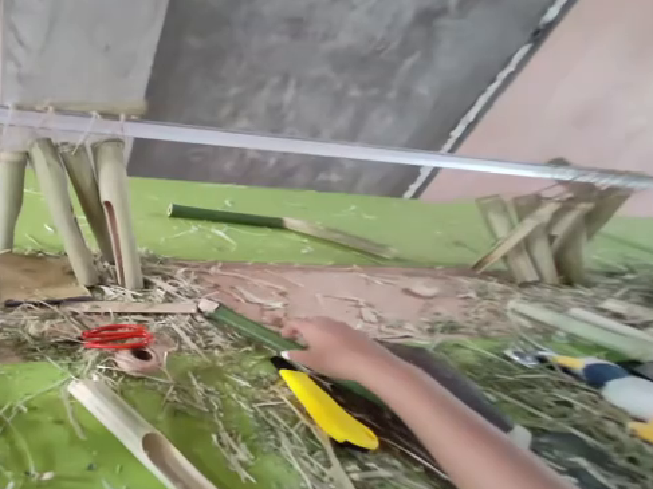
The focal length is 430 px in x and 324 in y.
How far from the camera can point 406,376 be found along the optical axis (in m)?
0.400

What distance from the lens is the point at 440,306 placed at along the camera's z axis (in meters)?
0.907

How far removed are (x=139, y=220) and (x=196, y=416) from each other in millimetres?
611

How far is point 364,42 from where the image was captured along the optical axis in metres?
2.449

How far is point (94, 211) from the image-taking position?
53.3 cm

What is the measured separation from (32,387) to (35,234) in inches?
16.62

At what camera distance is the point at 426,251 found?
3.998 feet

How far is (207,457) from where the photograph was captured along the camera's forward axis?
34.3 centimetres

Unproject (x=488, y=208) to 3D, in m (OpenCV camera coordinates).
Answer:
(0.283, -0.088, 1.150)

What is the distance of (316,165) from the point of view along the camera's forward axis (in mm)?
2860

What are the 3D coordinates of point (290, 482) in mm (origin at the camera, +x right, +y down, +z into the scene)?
(-19, 258, 361)

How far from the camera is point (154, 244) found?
0.758 metres

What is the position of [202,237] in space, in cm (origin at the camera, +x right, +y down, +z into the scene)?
(-21.9, -2.8, 86.6)

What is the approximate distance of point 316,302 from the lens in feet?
2.449
